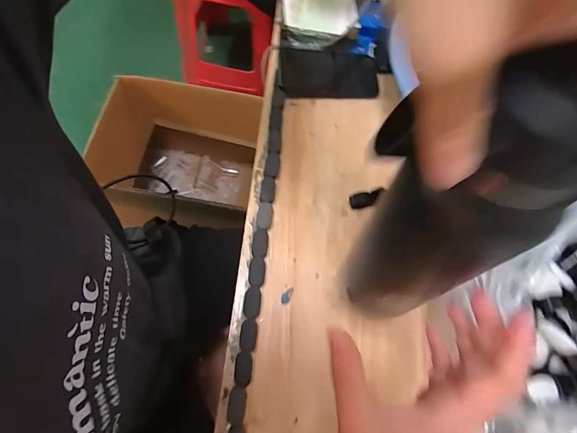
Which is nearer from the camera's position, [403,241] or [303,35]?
[403,241]

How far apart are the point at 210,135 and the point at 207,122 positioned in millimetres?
58

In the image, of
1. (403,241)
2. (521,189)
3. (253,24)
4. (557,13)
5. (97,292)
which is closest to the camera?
(557,13)

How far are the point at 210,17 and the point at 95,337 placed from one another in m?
1.680

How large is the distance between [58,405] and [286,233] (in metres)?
0.311

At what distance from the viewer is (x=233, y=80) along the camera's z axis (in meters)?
1.226

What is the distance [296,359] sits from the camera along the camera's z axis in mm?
407

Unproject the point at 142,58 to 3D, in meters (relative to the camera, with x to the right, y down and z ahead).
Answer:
(-0.770, -0.830, 1.693)

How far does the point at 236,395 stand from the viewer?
36.9cm

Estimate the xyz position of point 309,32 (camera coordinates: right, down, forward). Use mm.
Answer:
(32, -295, 535)

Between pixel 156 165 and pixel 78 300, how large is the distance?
3.480ft

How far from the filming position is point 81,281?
21.4cm

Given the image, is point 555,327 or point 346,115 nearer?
point 555,327

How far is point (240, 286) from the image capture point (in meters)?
0.427

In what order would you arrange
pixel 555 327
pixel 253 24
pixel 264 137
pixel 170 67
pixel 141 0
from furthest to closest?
pixel 170 67, pixel 141 0, pixel 253 24, pixel 264 137, pixel 555 327

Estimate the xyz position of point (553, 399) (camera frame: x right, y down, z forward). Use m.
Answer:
(0.268, 0.185, 0.357)

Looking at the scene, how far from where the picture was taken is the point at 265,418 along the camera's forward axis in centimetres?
37.9

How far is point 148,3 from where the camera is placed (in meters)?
1.516

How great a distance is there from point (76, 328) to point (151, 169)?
1.078m

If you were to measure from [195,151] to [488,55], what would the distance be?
4.027 ft

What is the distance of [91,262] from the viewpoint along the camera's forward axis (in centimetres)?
23.2

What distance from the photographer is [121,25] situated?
1577 millimetres

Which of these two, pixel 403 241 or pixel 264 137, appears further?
pixel 264 137
